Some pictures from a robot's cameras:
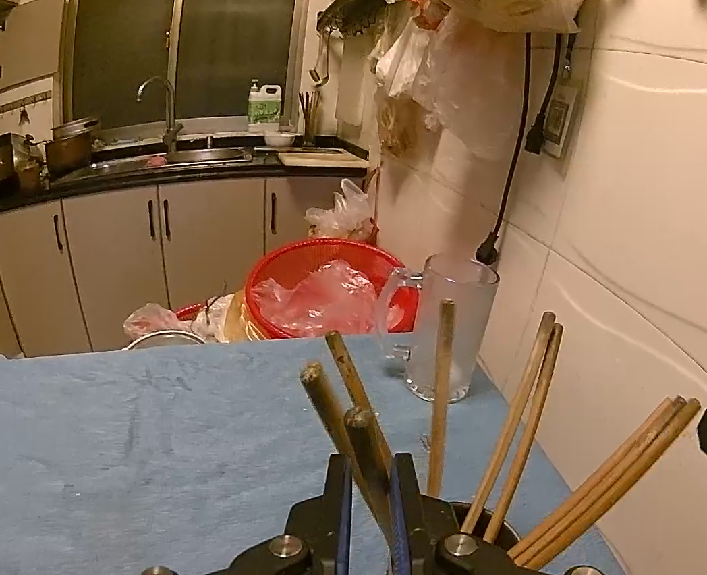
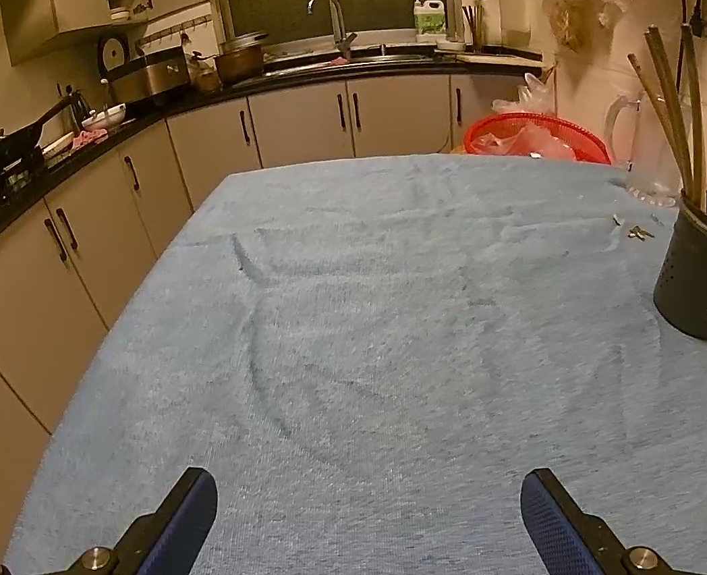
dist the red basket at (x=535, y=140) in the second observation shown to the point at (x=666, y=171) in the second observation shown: 34 cm
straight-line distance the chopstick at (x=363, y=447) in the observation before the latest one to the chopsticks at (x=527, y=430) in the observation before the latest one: 14 cm
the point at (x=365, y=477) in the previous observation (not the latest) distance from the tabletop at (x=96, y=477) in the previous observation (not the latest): 32 cm
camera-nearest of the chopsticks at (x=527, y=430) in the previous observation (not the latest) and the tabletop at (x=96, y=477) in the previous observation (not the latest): the chopsticks
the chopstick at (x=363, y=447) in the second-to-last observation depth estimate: 11 cm
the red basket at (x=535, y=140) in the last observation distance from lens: 74 cm
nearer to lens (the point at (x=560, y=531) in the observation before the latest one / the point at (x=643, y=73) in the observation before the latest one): the point at (x=560, y=531) in the observation before the latest one
